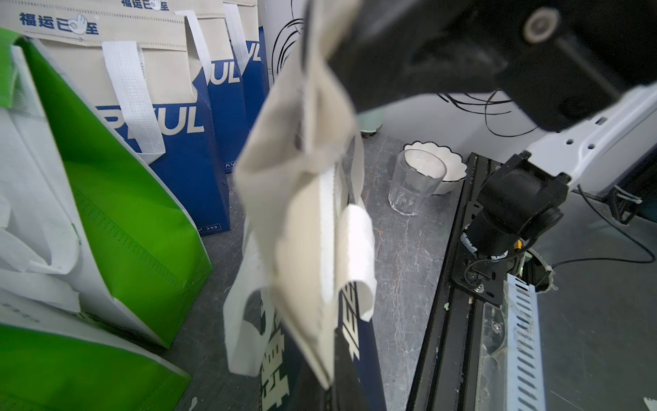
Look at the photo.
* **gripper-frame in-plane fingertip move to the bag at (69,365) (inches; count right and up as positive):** (-5.9, -1.9)
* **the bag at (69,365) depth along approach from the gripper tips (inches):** 0.7
